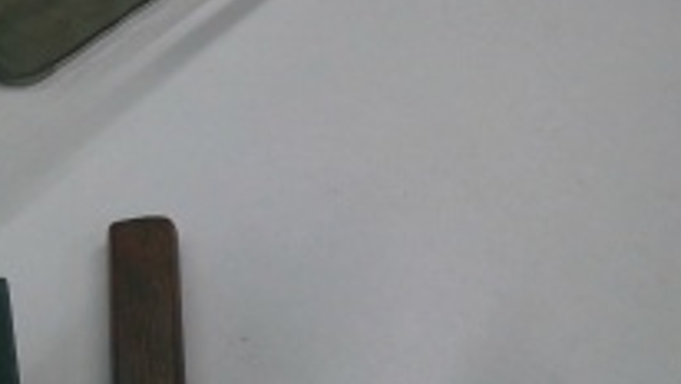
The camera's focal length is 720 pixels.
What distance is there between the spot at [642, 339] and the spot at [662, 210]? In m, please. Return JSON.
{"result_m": 0.045}
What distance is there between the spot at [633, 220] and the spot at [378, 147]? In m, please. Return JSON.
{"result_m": 0.071}
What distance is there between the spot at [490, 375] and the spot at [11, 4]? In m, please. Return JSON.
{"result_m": 0.156}
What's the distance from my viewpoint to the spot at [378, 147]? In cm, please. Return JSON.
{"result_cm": 20.9}
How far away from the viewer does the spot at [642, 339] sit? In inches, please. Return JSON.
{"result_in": 6.8}
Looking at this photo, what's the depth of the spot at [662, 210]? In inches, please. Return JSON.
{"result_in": 8.0}
